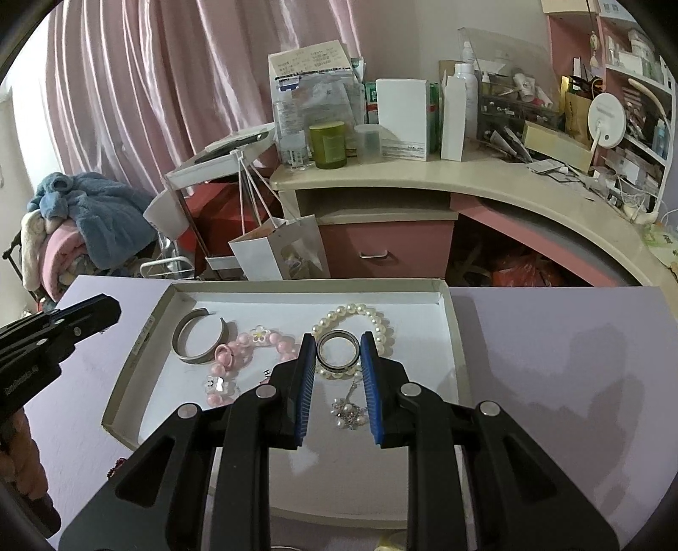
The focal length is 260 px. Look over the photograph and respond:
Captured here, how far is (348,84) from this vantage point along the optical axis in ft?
1.49

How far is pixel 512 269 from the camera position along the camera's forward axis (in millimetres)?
683

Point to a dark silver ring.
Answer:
(338, 348)

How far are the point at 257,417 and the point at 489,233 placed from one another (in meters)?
0.85

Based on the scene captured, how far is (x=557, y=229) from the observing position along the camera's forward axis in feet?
1.25

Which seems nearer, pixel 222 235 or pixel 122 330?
pixel 122 330

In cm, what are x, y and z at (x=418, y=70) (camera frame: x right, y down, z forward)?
(25.3, -65.3, 61.2)

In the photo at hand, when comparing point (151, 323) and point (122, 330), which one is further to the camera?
point (122, 330)

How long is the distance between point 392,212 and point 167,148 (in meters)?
0.86

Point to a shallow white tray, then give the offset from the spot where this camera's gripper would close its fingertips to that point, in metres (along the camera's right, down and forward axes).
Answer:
[449, 322], offset (0.088, 0.001, 0.065)

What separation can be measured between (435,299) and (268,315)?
0.511 ft

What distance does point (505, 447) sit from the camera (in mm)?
49

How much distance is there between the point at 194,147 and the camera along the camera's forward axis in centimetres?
74.4

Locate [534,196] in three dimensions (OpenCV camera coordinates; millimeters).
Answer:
(379, -155, 385)

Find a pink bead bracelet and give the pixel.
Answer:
(242, 348)

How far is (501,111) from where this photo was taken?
527 mm

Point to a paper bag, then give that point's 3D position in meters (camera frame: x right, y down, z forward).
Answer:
[280,254], at (-0.118, -0.043, 0.521)

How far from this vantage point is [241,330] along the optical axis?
0.23 m

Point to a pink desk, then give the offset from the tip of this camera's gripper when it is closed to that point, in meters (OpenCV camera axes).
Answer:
[382,250], offset (0.103, -0.097, 0.490)

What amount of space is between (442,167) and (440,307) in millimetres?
399

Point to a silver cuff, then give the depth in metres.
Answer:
(197, 339), 0.232 metres

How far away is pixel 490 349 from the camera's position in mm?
188

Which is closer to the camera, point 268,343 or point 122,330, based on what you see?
point 268,343
